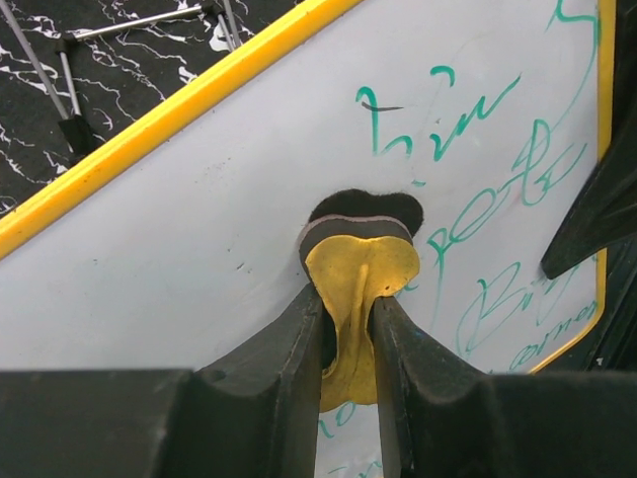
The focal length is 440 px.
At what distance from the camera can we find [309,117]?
0.379 ft

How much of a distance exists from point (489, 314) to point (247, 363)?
16.5cm

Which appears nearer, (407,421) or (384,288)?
(407,421)

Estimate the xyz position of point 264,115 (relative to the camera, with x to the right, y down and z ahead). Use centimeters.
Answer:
(-1.3, -3.1, 11.1)

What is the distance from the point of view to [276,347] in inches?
3.60

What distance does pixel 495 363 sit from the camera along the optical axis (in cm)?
24.8

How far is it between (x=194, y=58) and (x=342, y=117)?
1.208 feet

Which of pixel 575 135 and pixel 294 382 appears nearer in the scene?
pixel 294 382

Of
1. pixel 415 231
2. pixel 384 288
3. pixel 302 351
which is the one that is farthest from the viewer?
pixel 415 231

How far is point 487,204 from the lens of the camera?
163 millimetres

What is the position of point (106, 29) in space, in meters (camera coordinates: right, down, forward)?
(-0.204, -0.203, 0.440)

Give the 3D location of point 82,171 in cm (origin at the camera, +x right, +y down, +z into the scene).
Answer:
(-5.4, -1.5, 10.5)

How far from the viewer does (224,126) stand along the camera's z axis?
10.9 cm

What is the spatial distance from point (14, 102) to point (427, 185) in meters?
0.427

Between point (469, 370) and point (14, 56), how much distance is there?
0.512m

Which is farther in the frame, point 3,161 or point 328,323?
point 3,161

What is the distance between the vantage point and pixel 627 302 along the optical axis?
0.367 m

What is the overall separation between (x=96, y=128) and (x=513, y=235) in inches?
14.88

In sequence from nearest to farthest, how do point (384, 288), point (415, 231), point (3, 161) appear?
point (384, 288) < point (415, 231) < point (3, 161)

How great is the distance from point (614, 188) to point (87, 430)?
0.197 meters

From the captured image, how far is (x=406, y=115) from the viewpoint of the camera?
12.6 centimetres

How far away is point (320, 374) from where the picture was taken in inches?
5.18

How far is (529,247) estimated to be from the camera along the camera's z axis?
0.634 ft
